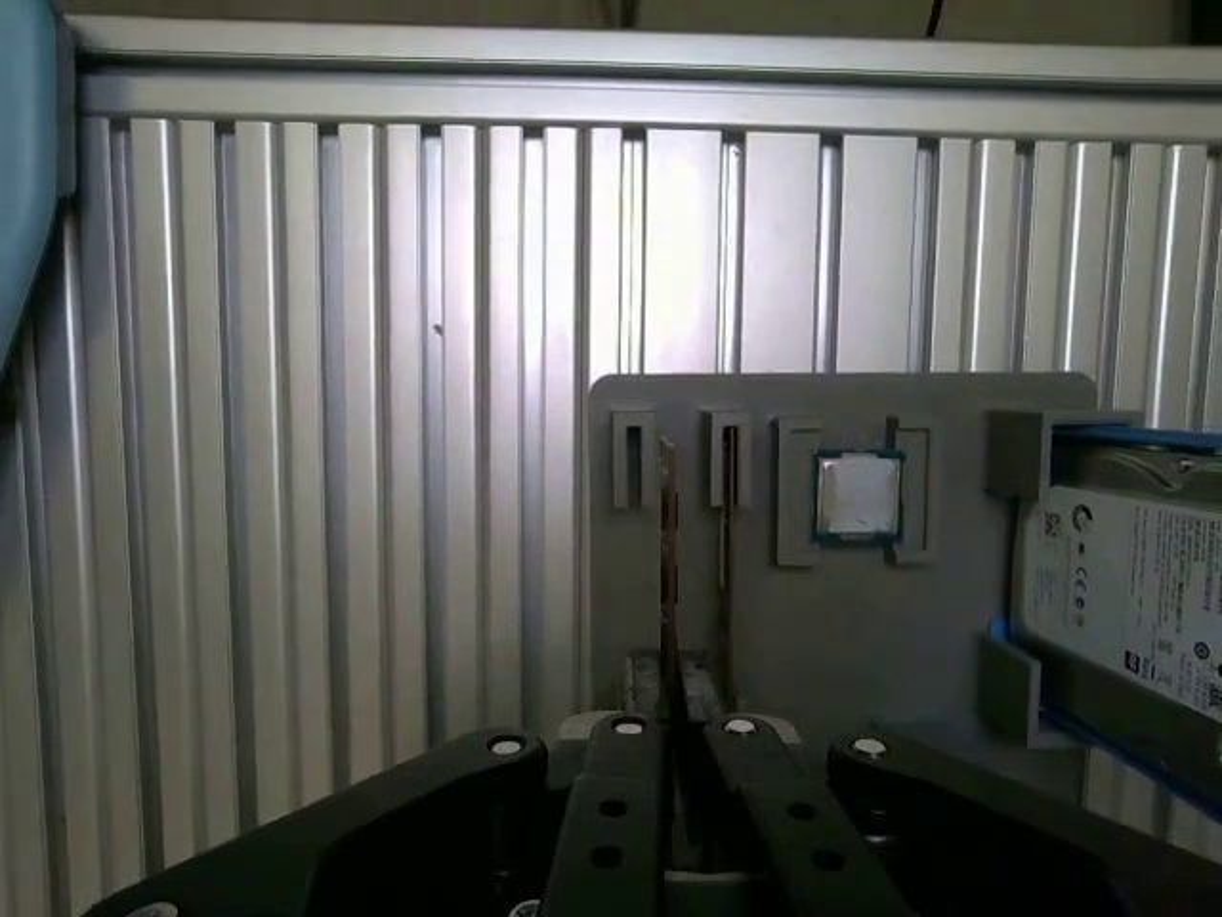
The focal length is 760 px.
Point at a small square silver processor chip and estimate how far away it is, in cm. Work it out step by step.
Position in the image: (860, 482)
Edge pixels: (857, 539), (860, 454)
Apparent size = sqrt((860 - 857)^2 + (539 - 454)^2) = 85 px
Real size ≈ 3.3 cm
Depth = focal length * real size / apparent size = 760 * 3.3 / 85 = 29.5 cm
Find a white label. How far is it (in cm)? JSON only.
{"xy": [1121, 572], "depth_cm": 24.0}
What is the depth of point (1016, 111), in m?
0.296
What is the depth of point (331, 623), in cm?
30.8
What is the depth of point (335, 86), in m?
0.288
